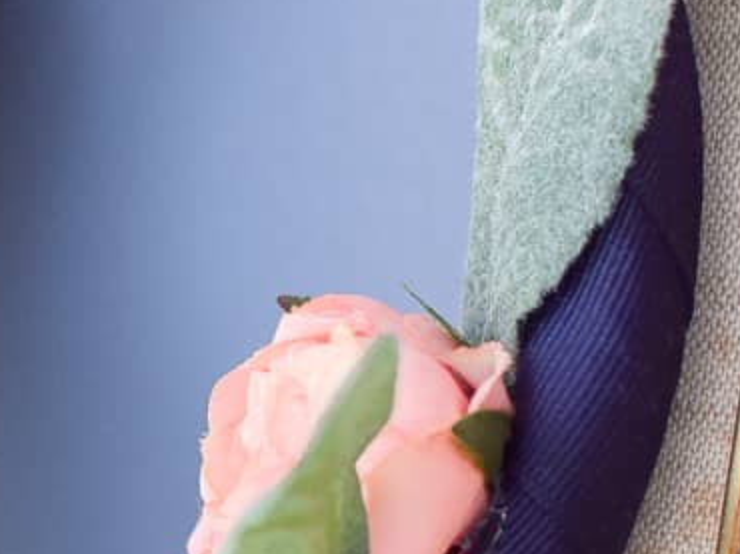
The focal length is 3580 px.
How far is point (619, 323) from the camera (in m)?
0.370
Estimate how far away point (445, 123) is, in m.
0.427
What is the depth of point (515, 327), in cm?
37.5
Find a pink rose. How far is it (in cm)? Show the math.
Position in the image: (395, 459)
Opposite edges: (239, 369), (483, 513)
Apparent size = √((483 − 239)² + (513 − 369)²) = 283 px
Real size ≈ 2.9 cm
Distance from the camera = focal length × real size ÷ apparent size = 3580 × 2.9 ÷ 283 = 36.7 cm
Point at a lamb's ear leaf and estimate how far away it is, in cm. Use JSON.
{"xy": [579, 27], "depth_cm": 36.7}
